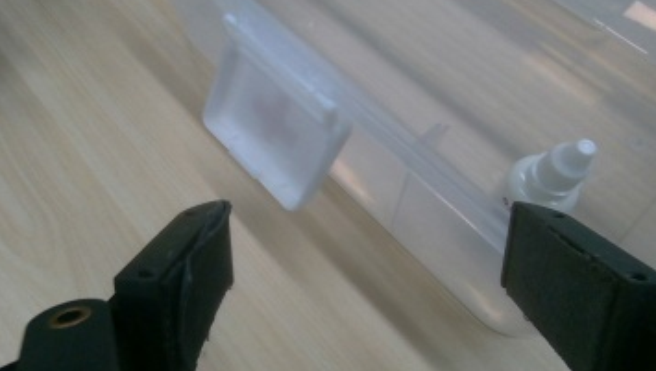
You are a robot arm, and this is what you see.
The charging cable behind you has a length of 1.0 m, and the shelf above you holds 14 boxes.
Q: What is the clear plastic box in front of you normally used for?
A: It is used for storing and carrying things.
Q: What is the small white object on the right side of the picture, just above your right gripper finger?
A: It is a small white bottle with a narrow tip.
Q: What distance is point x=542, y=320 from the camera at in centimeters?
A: Approx. 8.5 cm
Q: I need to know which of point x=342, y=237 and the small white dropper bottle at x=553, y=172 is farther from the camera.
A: Point x=342, y=237
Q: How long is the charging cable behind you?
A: 1.0 m
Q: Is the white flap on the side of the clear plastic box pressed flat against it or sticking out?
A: The white flap is sticking out from the side of the box.
